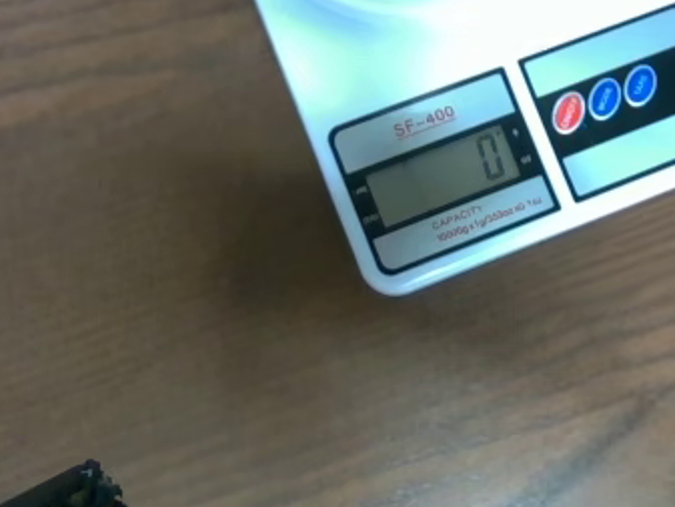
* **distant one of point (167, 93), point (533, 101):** point (167, 93)
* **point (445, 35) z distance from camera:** 233 millimeters
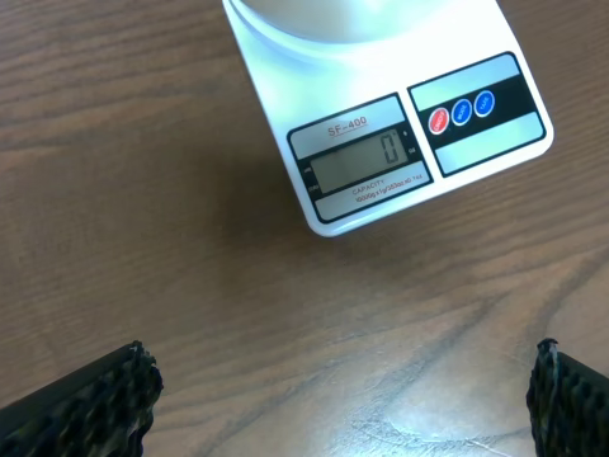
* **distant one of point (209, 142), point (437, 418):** point (209, 142)
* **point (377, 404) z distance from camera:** 219 millimeters
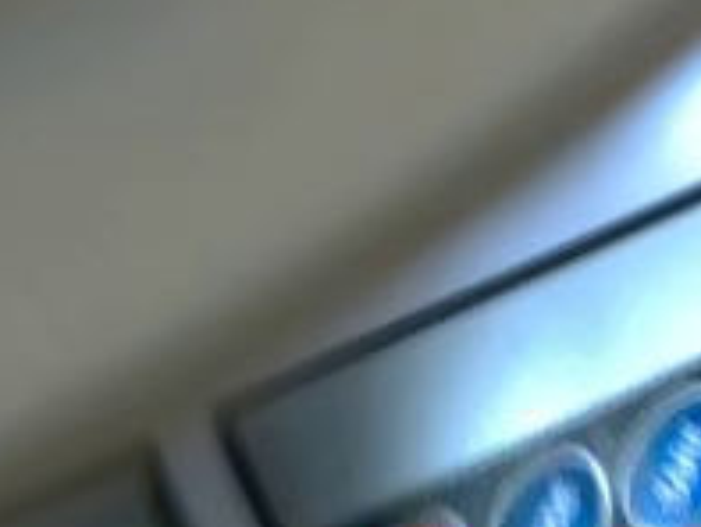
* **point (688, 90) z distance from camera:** 110 millimeters
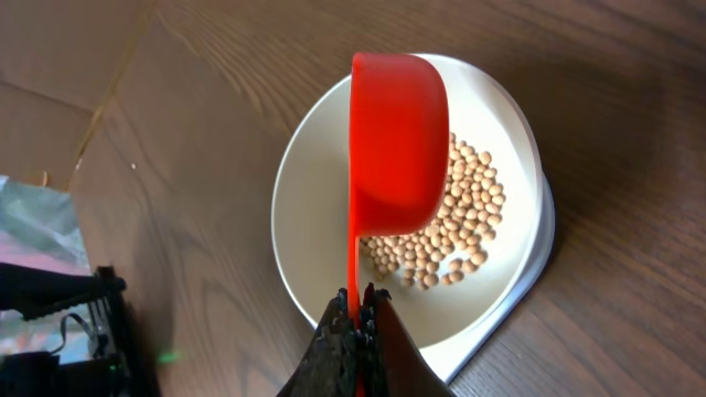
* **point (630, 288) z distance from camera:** 206 millimeters
